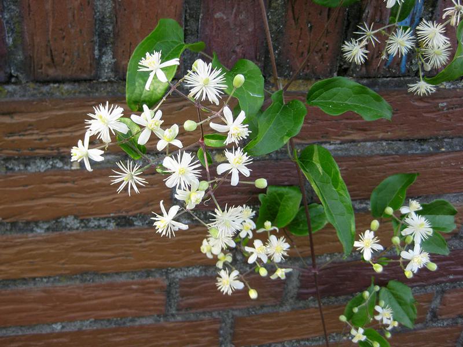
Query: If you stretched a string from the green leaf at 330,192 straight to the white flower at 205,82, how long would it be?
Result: around 0.124 metres
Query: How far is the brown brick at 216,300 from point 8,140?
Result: around 0.256 metres
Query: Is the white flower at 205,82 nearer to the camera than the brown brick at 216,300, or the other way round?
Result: the white flower
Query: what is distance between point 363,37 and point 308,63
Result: around 0.049 metres
